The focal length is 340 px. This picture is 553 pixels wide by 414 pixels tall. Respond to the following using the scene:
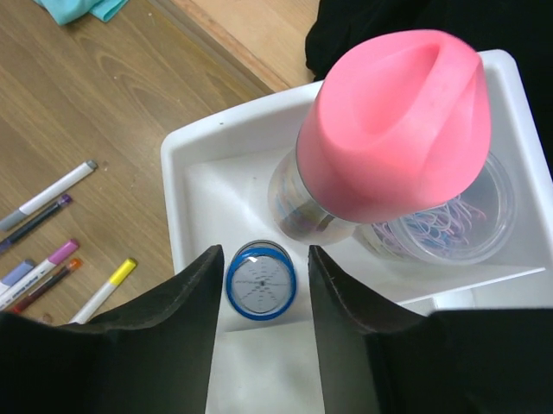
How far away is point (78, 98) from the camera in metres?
0.400

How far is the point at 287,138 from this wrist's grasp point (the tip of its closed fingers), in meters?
0.066

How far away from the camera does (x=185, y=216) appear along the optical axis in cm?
17.5

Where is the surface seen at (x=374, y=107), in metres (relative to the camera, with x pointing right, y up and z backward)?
(0.020, 0.021, -0.069)

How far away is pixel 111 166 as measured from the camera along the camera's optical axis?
1.288ft

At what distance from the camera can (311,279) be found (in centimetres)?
13.5

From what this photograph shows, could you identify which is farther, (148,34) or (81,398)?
(148,34)

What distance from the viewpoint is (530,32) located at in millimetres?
161

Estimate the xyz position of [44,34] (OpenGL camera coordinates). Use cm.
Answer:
(-28.5, 21.2, -40.7)

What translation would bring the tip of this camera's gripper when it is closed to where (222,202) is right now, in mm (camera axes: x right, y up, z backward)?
(-26, 23, -43)

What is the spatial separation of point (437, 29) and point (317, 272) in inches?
7.50

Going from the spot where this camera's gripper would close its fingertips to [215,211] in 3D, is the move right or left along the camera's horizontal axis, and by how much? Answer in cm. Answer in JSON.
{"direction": "left", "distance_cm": 2.9}

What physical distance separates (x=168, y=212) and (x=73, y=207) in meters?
0.280

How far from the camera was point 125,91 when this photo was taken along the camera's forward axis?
0.406 m

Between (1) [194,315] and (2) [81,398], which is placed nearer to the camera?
(2) [81,398]

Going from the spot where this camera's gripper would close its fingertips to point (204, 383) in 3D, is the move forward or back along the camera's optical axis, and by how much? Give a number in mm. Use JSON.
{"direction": "back", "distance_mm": 38}

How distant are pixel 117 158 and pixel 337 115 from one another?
0.382 metres

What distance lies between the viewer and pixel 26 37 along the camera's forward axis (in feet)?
1.330

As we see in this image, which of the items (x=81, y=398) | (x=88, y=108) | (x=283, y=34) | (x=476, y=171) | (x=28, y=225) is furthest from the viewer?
(x=283, y=34)

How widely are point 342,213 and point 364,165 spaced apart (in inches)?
1.06

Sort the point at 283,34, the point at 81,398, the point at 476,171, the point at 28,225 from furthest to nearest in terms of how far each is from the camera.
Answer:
the point at 283,34 > the point at 28,225 > the point at 476,171 > the point at 81,398

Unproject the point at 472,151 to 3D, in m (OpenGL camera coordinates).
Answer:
(0.044, 0.013, -0.076)

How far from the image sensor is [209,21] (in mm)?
371

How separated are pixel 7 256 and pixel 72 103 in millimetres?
189

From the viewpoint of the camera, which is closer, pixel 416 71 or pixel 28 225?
pixel 416 71

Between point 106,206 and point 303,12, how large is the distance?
0.341m

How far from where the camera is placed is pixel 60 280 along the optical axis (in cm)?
37.1
